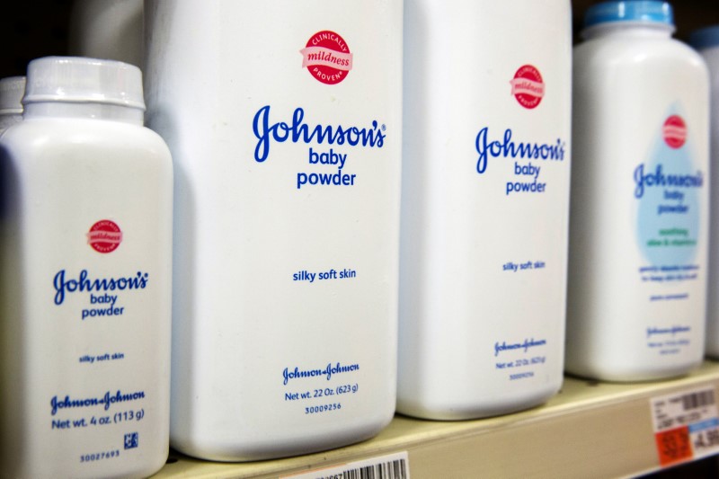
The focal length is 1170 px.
Ignore everything else; how wide is the clinically proven mildness logo seen at (327, 57)? 2.0 centimetres
Longest visible extent of the white bottle cap seen at (84, 82)? 3.8 centimetres
